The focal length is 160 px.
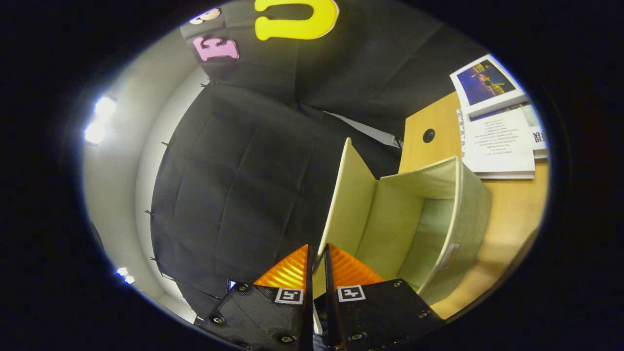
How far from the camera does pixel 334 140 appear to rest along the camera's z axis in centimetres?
85.7

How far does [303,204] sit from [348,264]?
75.4cm

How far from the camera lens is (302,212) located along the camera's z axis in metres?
0.840

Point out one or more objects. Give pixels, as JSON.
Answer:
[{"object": "wooden desk", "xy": [506, 219]}]

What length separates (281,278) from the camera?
80 millimetres

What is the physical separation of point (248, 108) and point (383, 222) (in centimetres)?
102.8

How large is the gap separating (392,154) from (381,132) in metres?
0.169

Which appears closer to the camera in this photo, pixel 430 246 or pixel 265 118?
pixel 430 246

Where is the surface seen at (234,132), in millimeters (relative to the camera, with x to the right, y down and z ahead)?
(-516, -354, 857)

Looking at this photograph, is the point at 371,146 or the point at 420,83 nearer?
the point at 420,83

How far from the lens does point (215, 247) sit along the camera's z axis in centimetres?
79.4

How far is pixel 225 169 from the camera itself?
2.754ft

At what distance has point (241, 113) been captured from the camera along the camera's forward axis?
0.865m

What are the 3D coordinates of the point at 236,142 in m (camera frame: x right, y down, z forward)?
(-0.494, -0.277, 0.854)

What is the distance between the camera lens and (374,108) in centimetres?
67.2

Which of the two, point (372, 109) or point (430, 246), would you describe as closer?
point (430, 246)

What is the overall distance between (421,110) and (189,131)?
1.403 metres

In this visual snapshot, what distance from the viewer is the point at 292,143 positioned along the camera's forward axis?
0.855 meters
